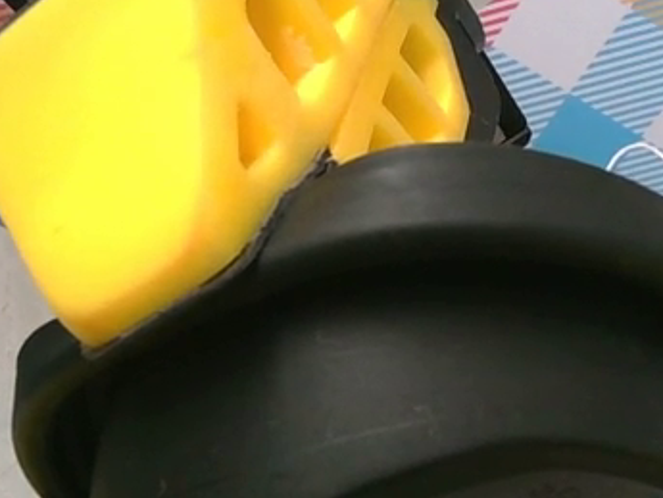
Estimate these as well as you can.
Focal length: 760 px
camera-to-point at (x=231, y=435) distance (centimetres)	6.6
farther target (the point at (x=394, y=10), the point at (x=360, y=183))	point at (x=394, y=10)
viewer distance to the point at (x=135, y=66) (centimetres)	6.3
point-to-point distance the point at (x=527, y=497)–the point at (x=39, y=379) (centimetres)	4.8
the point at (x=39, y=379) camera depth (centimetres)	7.6
